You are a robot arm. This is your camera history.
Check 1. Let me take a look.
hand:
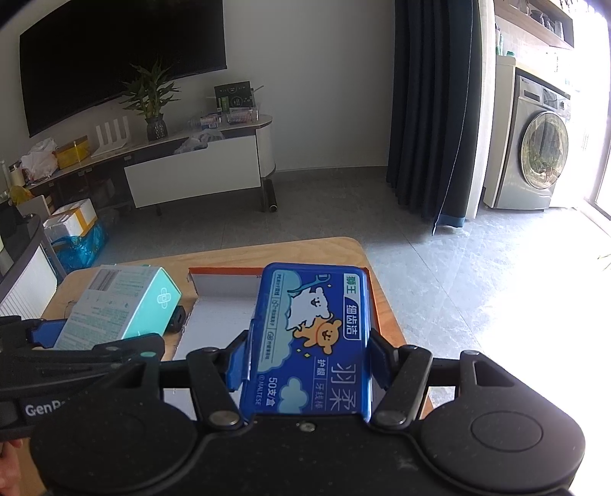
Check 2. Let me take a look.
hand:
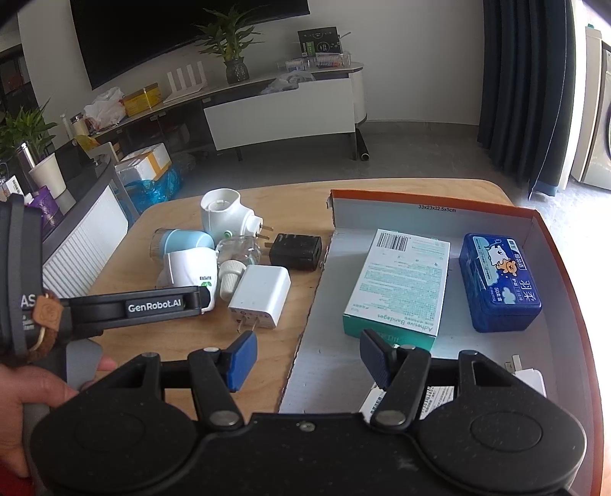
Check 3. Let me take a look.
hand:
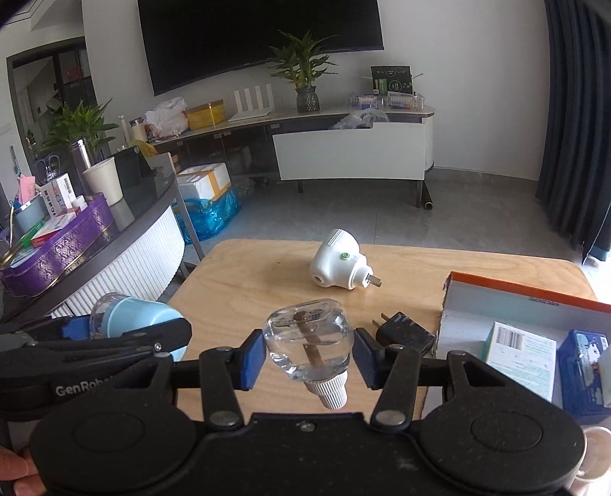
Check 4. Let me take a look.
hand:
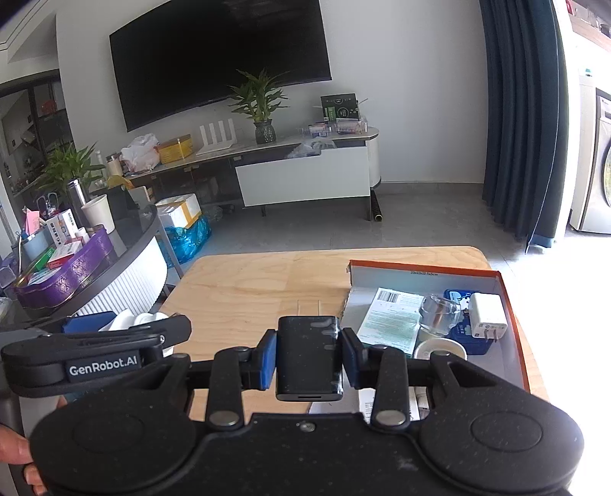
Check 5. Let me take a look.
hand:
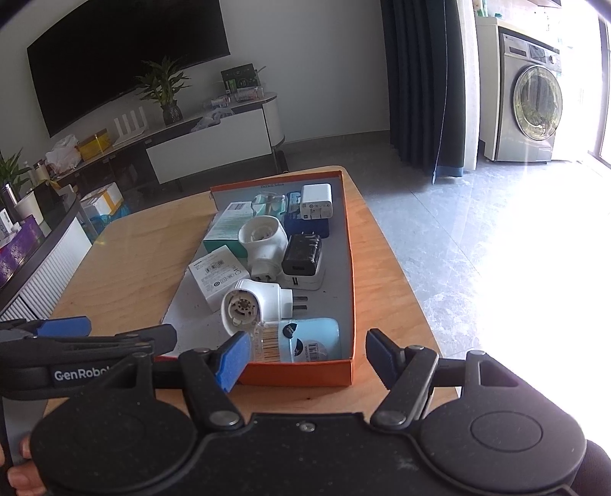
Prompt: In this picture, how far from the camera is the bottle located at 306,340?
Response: Roughly 0.22 m.

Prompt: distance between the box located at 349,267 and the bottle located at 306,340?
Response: Roughly 0.09 m.

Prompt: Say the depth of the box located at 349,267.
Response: Roughly 0.27 m.

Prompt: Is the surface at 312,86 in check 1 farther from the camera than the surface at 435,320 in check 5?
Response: Yes.

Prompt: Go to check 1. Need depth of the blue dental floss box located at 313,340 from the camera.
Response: Roughly 0.12 m.

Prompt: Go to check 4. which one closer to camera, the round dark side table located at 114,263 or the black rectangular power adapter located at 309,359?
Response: The black rectangular power adapter.

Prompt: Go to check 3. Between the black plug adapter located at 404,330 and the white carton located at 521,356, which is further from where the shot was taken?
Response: The black plug adapter.

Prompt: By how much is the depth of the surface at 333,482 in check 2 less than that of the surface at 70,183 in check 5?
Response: 1.15 m.

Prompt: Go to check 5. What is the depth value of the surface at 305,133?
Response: Roughly 1.62 m.

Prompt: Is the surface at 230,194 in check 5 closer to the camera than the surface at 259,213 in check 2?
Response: No.

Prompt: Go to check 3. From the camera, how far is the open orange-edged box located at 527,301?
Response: Roughly 0.21 m.

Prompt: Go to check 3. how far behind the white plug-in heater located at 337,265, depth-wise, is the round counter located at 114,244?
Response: Roughly 0.11 m.

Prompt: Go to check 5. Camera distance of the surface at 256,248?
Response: Roughly 0.31 m.

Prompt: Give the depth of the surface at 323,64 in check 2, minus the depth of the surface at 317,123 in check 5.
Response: -0.58 m.

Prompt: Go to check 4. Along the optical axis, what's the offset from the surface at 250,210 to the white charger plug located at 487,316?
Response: Roughly -1.44 m.

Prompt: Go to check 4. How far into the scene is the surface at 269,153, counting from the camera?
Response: Roughly 1.25 m.

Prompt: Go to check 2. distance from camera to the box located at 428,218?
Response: Roughly 0.26 m.

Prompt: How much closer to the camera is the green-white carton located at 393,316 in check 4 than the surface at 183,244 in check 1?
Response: 0.84 m.

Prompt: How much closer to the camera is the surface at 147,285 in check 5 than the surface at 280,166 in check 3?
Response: 0.75 m.

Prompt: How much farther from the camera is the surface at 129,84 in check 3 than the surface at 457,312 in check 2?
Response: 1.14 m.

